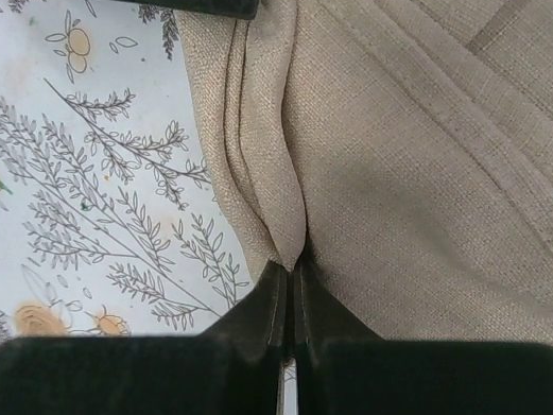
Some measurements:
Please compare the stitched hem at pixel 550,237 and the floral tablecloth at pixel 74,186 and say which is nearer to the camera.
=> the stitched hem
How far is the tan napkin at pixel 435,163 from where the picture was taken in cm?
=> 11 cm
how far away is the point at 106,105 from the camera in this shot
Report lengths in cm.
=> 17 cm
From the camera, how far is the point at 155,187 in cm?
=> 17 cm
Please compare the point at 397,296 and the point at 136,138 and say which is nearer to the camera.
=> the point at 397,296
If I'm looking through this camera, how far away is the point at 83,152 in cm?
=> 18 cm
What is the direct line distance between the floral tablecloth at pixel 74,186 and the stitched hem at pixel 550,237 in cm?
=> 18 cm
